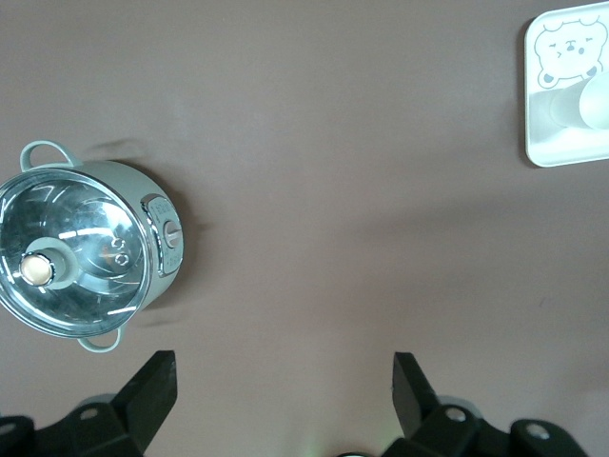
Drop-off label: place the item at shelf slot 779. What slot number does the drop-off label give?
The label gives shelf slot 779.
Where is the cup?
The cup is on the white tray with the bear drawing.
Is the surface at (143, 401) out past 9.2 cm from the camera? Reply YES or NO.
YES.
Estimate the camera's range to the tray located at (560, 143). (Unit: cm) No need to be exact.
57
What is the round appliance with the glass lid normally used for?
It is normally used for cooking food.
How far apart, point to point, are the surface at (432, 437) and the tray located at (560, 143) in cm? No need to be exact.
62
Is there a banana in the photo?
No, there isn't.
